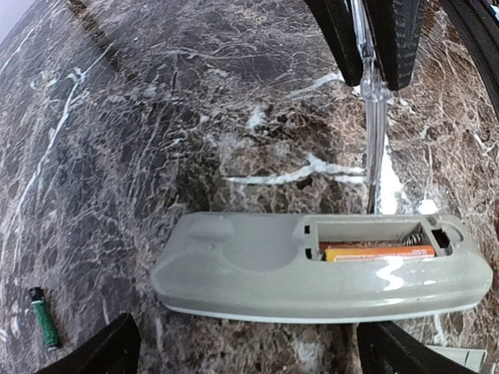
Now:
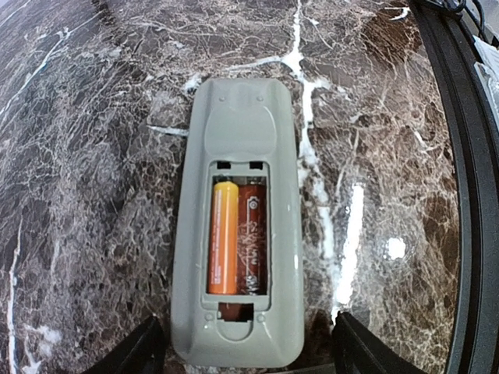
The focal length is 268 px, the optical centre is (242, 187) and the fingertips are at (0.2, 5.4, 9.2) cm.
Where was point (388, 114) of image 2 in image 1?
[449, 121]
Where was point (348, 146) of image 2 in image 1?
[425, 165]
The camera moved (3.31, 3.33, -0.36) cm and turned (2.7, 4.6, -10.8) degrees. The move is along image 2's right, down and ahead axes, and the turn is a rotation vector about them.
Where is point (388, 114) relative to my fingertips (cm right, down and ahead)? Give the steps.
Same point in image 1: (449, 121)
Lens distortion: large, but it has little effect on this depth
With the camera's turn undone = (449, 121) rotated by (-2.7, -4.6, 10.8) degrees = (422, 173)
Shift in y = 173 - 114 = 59 px
Pixels from centre = 173 - 187 = -14 px
Depth = (focal length · move down - pixels from centre · move ahead) / shift = (268 · 3.33 - (-14) · (-0.36)) / 59 = (892.44 - 5.04) / 59 = 887.4 / 59 = 15.0 cm
Right of the camera ≈ 9.3 cm
Down from the camera ≈ -4.7 cm
Offset = (right, down, depth) - fingertips = (9.3, -4.7, 15.0) - (0.2, 5.4, 9.2) = (9.1, -10.1, 5.8) cm
If I closed now, would that point be between the fingertips? no
